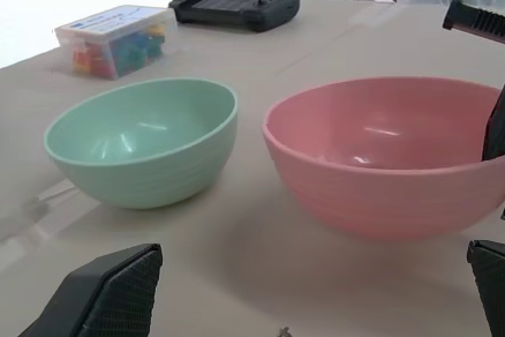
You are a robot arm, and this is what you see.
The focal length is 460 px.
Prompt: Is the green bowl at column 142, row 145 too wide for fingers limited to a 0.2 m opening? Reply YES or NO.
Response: NO

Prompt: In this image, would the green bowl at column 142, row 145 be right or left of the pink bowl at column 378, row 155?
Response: left

